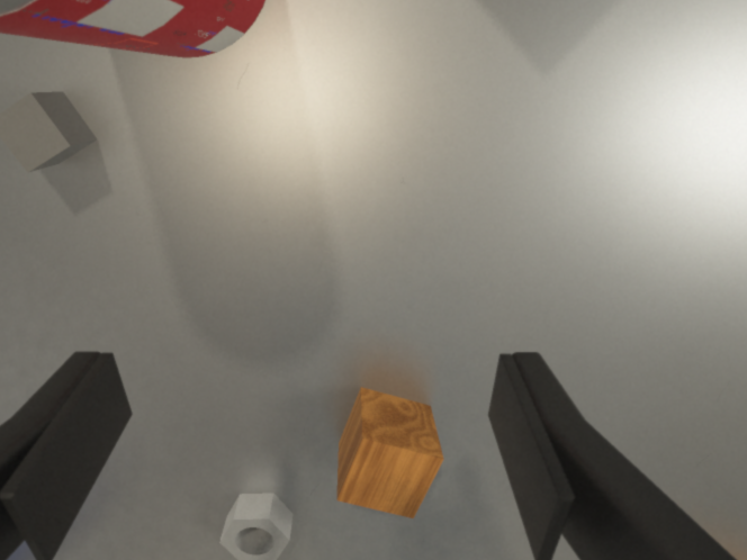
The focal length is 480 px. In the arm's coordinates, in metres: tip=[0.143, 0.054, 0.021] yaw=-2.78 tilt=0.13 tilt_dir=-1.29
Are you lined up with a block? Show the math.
Block: pixel (387, 453)
Going straight down, the gripper lands at: (329, 231)
Error right in the picture ≈ 0.024 m
Error up in the picture ≈ -0.087 m
Picture right, in the arm's axes = (cos(yaw), sin(yaw)) = (cos(-2.78), sin(-2.78)) = (-0.935, -0.354)
Picture up, in the arm's axes = (-sin(yaw), cos(yaw)) = (0.354, -0.935)
Move = error right * picture right + error up * picture up = 0.024 * (-0.935, -0.354) + (-0.087) * (0.354, -0.935) = (-0.053, 0.073) m
Goal = tip + move = (0.143, 0.054) + (-0.053, 0.073) = (0.090, 0.127) m
Distance to move = sqrt((-0.053)^2 + 0.073^2) = 0.090 m
Lined up (within 0.02 m)? 0.090 >= 0.02, so no
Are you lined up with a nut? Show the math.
Nut: pixel (255, 539)
Going straight down, the gripper lands at: (329, 231)
Error right in the picture ≈ -0.044 m
Error up in the picture ≈ -0.174 m
Picture right, in the arm's axes = (cos(yaw), sin(yaw)) = (cos(-2.78), sin(-2.78)) = (-0.935, -0.354)
Picture up, in the arm's axes = (-sin(yaw), cos(yaw)) = (0.354, -0.935)
Move = error right * picture right + error up * picture up = -0.044 * (-0.935, -0.354) + (-0.174) * (0.354, -0.935) = (-0.020, 0.178) m
Goal = tip + move = (0.143, 0.054) + (-0.020, 0.178) = (0.123, 0.232) m
Distance to move = sqrt((-0.020)^2 + 0.178^2) = 0.179 m
Lined up (within 0.02 m)? 0.179 >= 0.02, so no
